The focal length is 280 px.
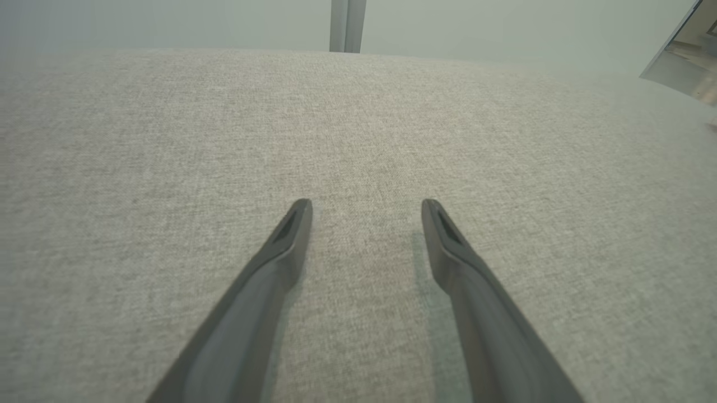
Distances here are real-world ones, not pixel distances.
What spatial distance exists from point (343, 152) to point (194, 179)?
2.75 inches

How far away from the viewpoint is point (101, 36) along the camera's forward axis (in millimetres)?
447

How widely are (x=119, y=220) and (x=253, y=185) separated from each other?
0.164 feet

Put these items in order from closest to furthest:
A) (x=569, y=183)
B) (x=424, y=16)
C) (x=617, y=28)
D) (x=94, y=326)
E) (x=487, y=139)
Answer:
(x=94, y=326)
(x=569, y=183)
(x=487, y=139)
(x=424, y=16)
(x=617, y=28)

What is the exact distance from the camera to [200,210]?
0.107m

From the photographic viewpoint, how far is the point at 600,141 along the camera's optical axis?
19.0 centimetres

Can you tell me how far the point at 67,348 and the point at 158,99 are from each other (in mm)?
138

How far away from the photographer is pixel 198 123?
14.5cm

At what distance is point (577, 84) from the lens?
288 millimetres

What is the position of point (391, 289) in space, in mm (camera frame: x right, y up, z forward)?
(11, -34, 95)

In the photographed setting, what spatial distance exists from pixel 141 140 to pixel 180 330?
101 mm

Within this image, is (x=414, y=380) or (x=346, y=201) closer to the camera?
(x=414, y=380)

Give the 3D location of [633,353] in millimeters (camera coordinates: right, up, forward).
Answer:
(97, -57, 91)

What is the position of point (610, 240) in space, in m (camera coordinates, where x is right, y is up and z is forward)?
(0.118, -0.023, 0.124)

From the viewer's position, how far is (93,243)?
92 mm

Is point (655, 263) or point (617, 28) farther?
point (617, 28)

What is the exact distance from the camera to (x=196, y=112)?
0.153m

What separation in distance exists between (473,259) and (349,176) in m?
0.071

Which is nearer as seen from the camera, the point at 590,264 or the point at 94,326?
the point at 94,326

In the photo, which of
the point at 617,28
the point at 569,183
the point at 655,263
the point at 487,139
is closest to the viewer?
the point at 655,263

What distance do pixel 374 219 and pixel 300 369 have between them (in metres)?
0.059

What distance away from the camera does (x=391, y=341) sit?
0.084 meters

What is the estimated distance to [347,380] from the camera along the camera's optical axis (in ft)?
0.248
